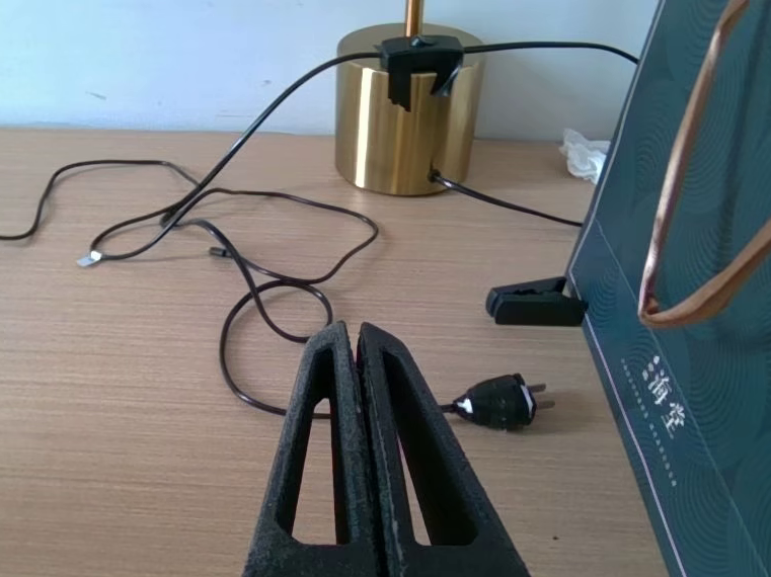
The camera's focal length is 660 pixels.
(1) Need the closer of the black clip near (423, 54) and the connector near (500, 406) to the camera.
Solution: The connector, it seems.
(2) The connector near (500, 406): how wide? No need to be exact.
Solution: Around 0.03 meters across.
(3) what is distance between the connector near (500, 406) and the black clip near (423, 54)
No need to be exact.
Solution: It's about 0.28 meters.
